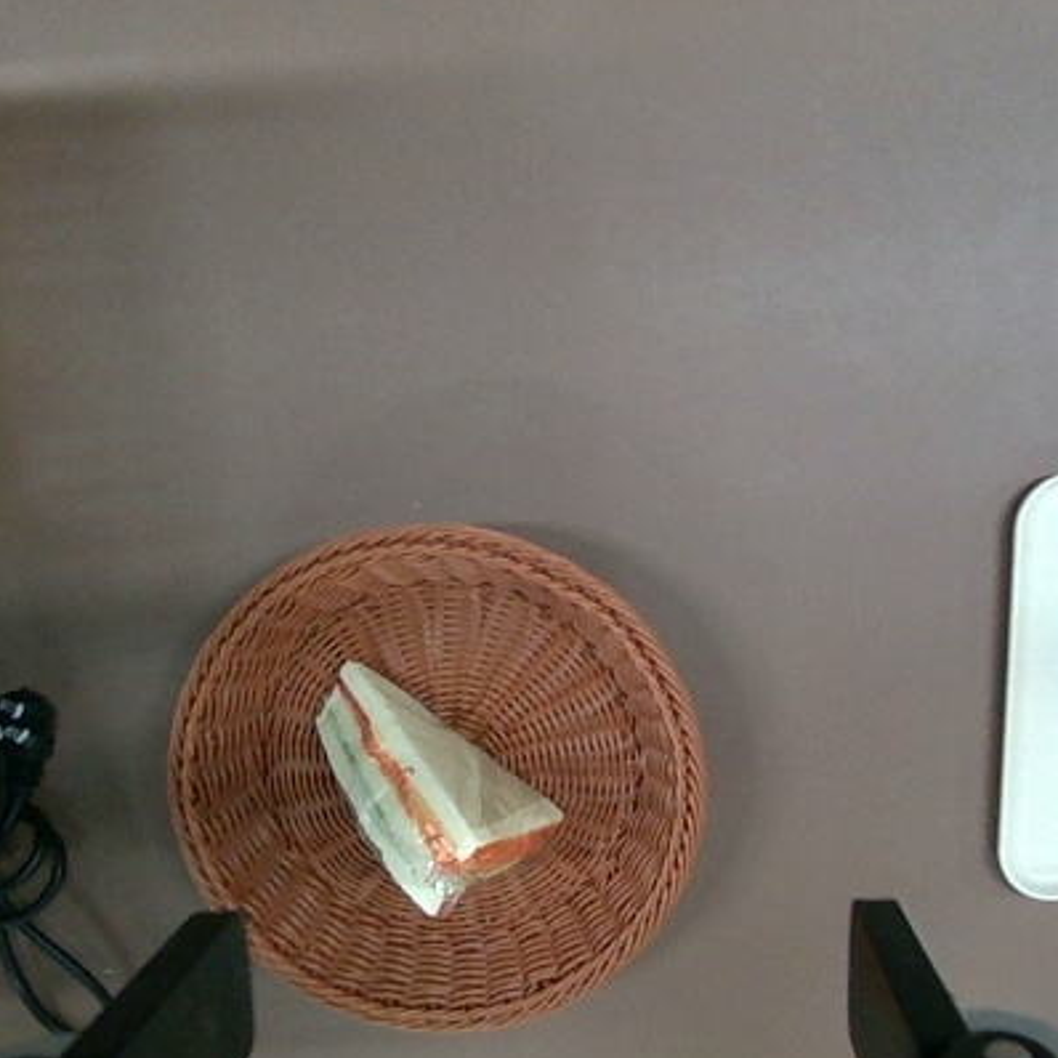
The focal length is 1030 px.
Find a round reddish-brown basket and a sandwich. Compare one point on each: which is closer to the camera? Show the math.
Round reddish-brown basket: at (602, 697), depth ≈ 59.9 cm
Sandwich: at (437, 790), depth ≈ 51.3 cm
Compare the depths: 51.3 < 59.9
Answer: sandwich
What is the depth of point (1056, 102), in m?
0.57
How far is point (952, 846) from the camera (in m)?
0.64
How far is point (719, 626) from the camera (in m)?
0.61
